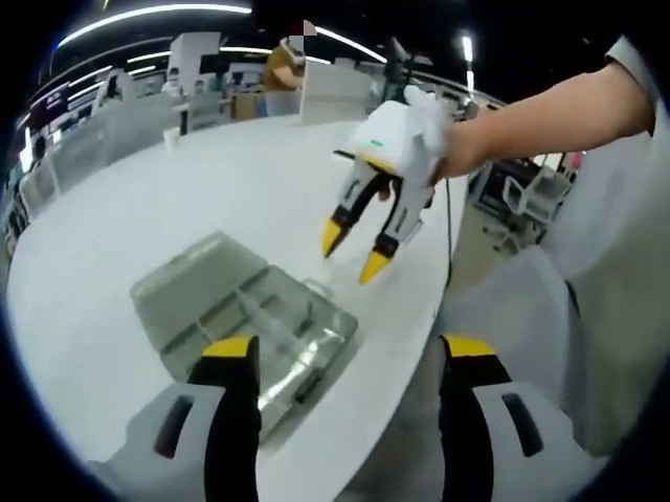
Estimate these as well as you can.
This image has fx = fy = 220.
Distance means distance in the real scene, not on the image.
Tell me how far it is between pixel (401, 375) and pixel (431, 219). I get 0.37 m.
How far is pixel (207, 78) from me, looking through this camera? It's roughly 2.41 m from the lens.
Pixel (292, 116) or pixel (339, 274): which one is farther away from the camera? Pixel (292, 116) is deeper.
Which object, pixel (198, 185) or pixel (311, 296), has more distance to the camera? The more distant is pixel (198, 185).
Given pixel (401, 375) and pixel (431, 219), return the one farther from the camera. My answer is pixel (431, 219).
